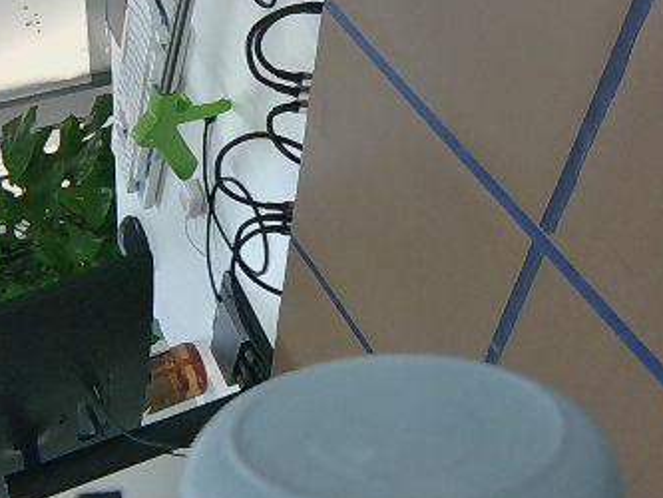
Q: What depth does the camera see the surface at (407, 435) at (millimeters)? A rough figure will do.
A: About 140 mm from the camera.
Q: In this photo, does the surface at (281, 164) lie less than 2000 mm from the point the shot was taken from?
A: yep
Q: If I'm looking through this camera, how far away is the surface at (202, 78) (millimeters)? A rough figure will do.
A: The depth is 1081 mm.
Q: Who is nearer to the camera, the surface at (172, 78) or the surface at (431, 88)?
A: The surface at (431, 88) is closest.
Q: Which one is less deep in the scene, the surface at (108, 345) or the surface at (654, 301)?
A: Pretty sure it's the surface at (654, 301).
